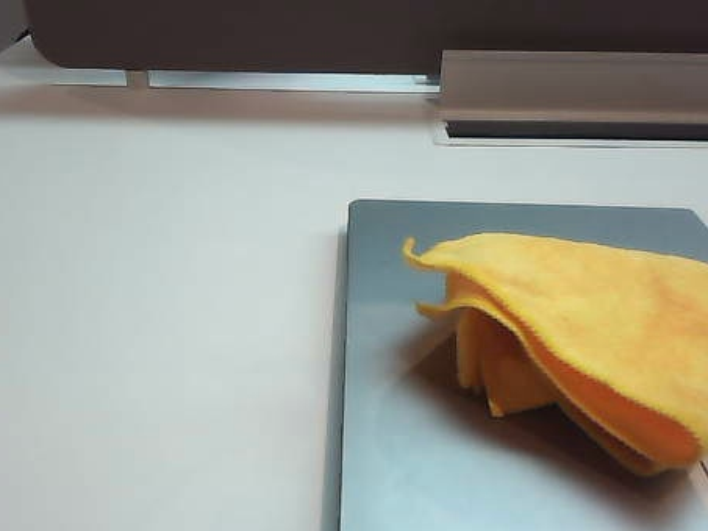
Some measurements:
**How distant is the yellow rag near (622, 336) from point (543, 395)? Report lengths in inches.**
1.7 inches

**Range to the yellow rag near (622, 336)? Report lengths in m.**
0.303 meters

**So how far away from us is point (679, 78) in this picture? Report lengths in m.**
0.755 meters

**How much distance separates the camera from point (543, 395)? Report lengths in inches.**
11.8 inches

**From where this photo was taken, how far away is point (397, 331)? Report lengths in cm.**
35.7 centimeters

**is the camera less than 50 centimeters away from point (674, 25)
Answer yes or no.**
no

